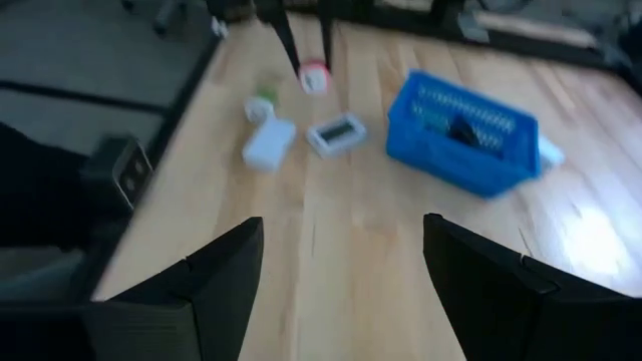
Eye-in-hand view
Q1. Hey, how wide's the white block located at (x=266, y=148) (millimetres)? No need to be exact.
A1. My estimate is 38 millimeters.

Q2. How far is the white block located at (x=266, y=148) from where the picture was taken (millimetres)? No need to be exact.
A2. I'd say 326 millimeters.

